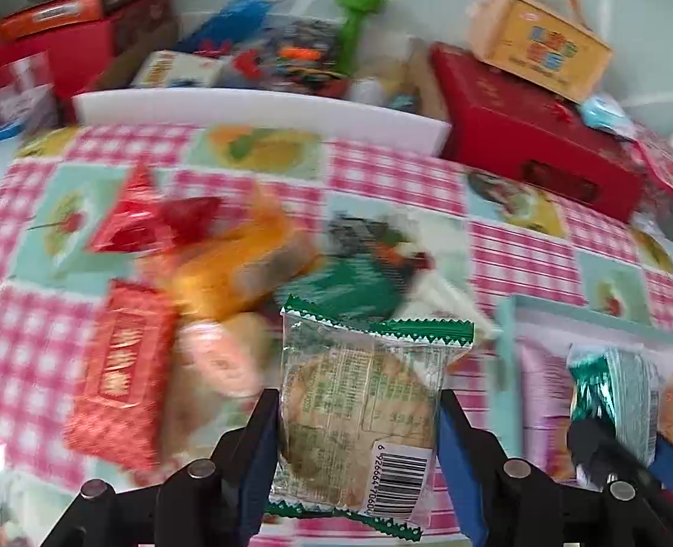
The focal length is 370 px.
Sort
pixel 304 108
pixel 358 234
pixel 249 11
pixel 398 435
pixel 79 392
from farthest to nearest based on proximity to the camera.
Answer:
pixel 249 11 > pixel 304 108 > pixel 358 234 > pixel 79 392 > pixel 398 435

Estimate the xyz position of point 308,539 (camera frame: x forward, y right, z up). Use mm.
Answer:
(163, -17, -142)

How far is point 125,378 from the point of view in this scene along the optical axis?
186 millimetres

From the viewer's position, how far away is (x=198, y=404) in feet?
0.65

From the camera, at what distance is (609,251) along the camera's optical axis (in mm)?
334

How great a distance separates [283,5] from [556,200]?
514mm

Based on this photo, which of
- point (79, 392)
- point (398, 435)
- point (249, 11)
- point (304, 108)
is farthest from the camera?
point (249, 11)

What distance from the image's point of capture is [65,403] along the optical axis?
0.18 m

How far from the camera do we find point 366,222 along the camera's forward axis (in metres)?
0.29

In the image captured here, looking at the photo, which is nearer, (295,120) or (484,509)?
(484,509)

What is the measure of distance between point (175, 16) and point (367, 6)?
32.9 centimetres

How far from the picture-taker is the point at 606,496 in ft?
0.18

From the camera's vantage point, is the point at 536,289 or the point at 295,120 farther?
the point at 295,120

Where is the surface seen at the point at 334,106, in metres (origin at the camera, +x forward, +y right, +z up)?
(0.339, -0.003, 0.164)

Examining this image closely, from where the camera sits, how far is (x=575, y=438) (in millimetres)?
126

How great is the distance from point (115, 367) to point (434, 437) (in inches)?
7.15

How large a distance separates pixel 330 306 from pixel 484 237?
16.6cm

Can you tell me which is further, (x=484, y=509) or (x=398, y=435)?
(x=398, y=435)

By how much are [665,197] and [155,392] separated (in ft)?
2.67

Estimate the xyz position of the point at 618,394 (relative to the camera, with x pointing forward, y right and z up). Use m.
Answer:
(0.119, 0.120, -0.049)

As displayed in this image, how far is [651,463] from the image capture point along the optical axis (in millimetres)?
115

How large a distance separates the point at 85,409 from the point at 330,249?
0.20m

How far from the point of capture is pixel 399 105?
18.68 inches
